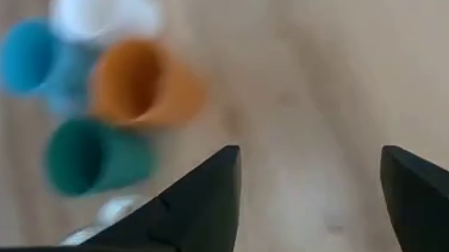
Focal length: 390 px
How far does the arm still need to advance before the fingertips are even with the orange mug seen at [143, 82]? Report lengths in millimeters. 322mm
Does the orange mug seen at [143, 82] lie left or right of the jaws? left
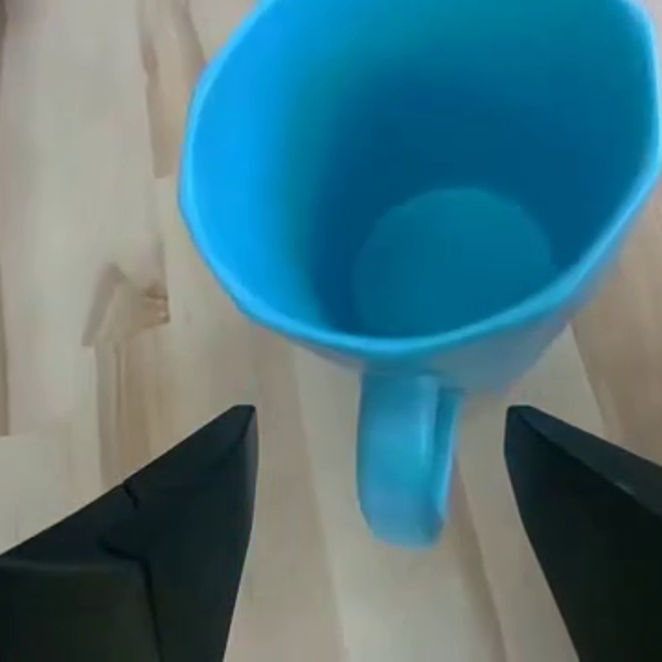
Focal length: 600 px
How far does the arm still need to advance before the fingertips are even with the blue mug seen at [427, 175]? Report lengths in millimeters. 81mm
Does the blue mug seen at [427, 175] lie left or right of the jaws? right
